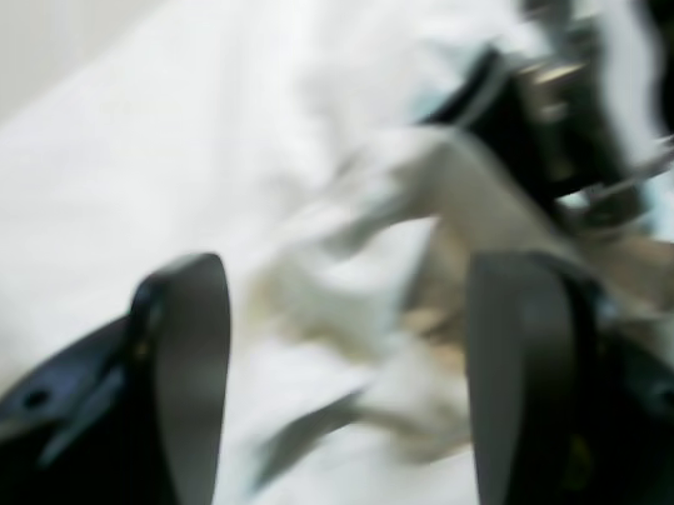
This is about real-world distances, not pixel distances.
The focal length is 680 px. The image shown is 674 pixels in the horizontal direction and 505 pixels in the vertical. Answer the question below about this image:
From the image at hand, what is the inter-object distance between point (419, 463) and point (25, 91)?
18.5 cm

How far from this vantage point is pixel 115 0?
0.280 meters

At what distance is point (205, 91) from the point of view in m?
0.268

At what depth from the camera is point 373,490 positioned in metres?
0.197

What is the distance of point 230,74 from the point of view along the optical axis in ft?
0.904

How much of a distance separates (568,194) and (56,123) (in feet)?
0.566

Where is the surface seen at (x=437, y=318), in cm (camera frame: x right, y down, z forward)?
(3.2, 2.1, 21.1)

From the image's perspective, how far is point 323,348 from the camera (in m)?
0.205

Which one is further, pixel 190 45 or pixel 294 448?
pixel 190 45

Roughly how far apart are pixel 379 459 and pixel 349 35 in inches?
7.18

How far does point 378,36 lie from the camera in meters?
0.302

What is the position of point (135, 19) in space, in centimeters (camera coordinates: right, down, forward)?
(-7.7, -8.9, 27.8)

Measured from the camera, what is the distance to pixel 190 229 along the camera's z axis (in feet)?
0.775

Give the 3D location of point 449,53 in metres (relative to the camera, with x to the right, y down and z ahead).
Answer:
(0.049, -0.085, 0.303)

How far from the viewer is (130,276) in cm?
22.2

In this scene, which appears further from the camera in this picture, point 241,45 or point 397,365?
point 241,45

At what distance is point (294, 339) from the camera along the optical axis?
208 mm

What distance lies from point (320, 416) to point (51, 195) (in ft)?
0.378

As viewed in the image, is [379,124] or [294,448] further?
[379,124]

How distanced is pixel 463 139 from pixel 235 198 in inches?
3.37

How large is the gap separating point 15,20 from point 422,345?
0.191 metres
